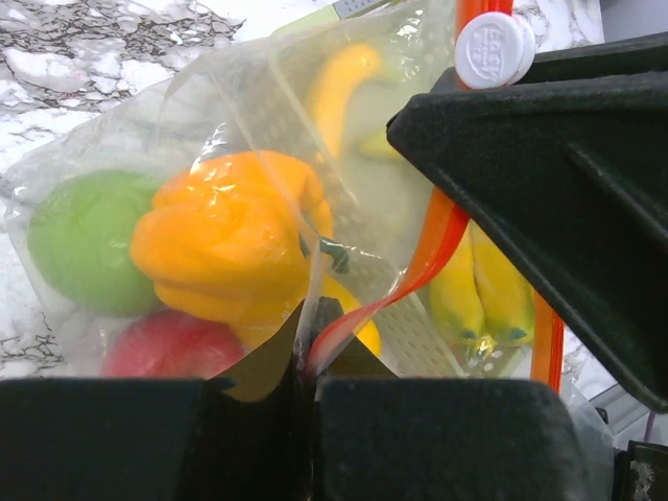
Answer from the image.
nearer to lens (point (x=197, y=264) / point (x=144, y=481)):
point (x=144, y=481)
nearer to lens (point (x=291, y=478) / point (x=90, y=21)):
point (x=291, y=478)
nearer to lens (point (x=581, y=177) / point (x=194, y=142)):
point (x=581, y=177)
